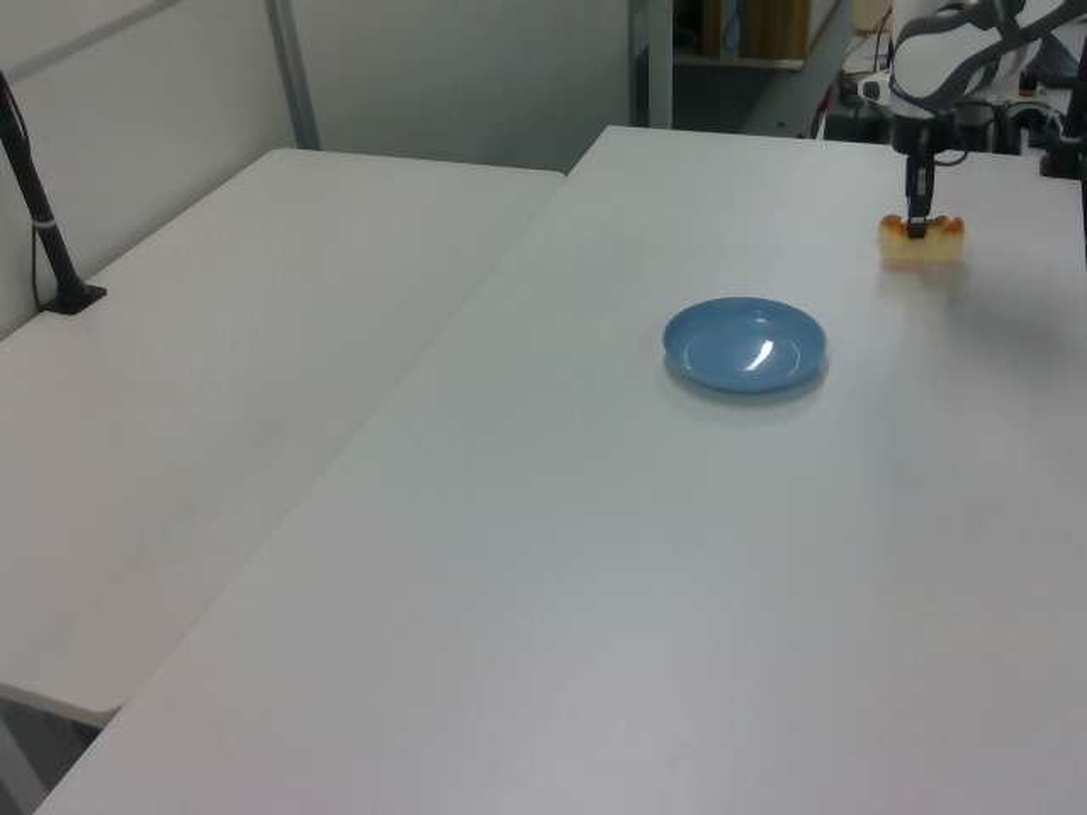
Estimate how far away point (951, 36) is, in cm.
109.4
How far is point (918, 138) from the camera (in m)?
1.300
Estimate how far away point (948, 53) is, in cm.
110.2
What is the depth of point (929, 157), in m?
1.310
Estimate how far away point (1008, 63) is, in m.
1.151
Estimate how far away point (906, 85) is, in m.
1.156
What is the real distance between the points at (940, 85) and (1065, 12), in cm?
14.9
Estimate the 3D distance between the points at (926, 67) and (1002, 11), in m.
0.098
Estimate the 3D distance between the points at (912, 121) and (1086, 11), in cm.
31.0
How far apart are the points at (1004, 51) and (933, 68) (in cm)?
7.7
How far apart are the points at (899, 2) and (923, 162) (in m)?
0.200
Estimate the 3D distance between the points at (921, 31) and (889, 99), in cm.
18.6
